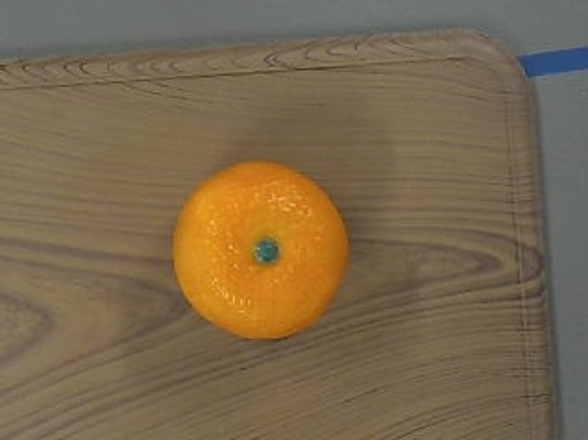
Q: I want to know how far the orange is from the camera. Use a full sentence.
A: From the look of it, the orange is 322 mm from the camera.
Q: What would you say the width of the orange is? Use a full sentence.
A: The orange has a width of 66 mm.
